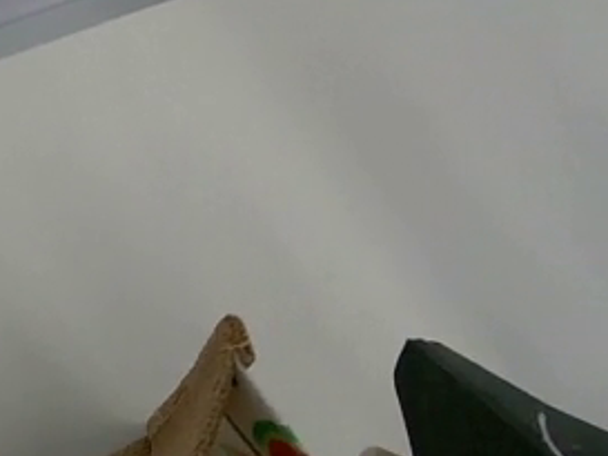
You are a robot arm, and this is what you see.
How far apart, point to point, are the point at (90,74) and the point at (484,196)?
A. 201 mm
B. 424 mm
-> A
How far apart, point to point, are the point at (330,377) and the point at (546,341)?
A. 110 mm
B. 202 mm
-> A
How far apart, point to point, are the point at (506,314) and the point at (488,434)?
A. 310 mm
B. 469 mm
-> A
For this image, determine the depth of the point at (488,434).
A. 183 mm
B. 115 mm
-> B
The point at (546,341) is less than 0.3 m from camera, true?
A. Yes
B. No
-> B
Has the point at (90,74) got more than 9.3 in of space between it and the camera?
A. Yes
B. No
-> A
